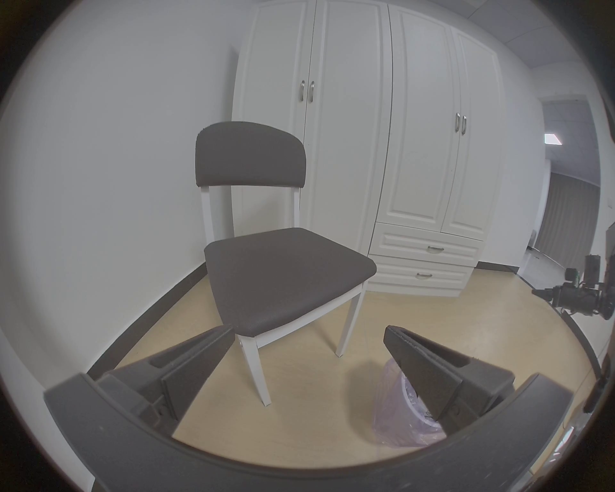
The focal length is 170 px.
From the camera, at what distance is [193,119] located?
2.089 ft

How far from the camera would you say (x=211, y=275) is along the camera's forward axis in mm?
336

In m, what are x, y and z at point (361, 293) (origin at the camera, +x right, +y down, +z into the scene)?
(0.160, 0.136, 0.458)

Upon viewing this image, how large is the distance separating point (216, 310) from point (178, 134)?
2.962 feet

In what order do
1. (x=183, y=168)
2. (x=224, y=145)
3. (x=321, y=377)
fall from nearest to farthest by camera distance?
(x=224, y=145) < (x=321, y=377) < (x=183, y=168)

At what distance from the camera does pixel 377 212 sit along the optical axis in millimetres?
796

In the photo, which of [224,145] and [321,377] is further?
[321,377]

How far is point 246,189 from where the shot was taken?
83.7 cm

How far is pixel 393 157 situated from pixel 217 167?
0.745 metres

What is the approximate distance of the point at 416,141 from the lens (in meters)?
0.623

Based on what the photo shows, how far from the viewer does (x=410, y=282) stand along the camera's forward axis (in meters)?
0.930

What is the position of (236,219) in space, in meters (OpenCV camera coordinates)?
(-0.407, -0.155, 0.914)

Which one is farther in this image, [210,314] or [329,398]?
[210,314]

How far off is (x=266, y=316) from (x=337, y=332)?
23.13 inches

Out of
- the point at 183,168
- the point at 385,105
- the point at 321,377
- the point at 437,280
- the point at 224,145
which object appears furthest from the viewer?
the point at 437,280

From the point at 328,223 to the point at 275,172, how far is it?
41.7 cm

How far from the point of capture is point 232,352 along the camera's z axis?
0.564m

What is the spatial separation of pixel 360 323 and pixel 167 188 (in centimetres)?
114.2

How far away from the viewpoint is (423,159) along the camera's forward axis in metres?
0.652

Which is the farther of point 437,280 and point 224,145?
point 437,280

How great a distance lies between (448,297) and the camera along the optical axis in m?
0.935

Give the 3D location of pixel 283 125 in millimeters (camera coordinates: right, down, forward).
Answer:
(-110, -583, 688)

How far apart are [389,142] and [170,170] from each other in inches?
41.10
